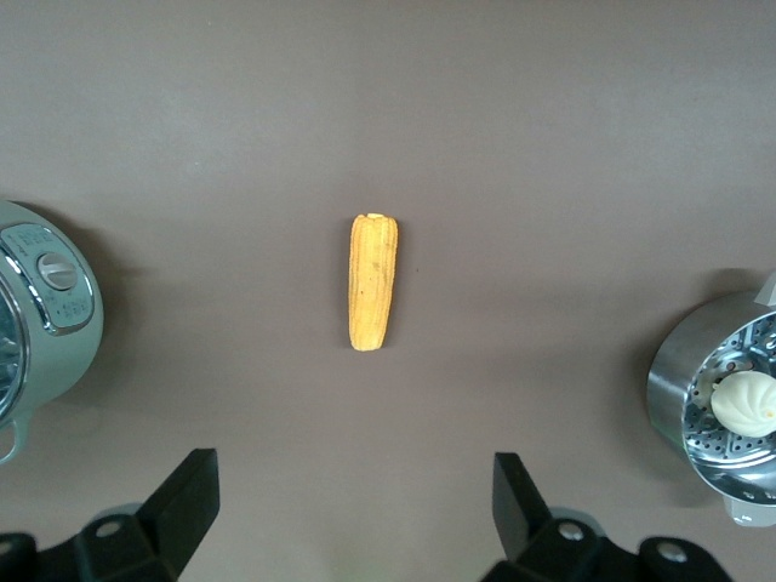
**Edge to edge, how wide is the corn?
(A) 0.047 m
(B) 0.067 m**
A

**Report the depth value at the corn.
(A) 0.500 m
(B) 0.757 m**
A

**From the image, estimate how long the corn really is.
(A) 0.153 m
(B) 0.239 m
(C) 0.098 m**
A

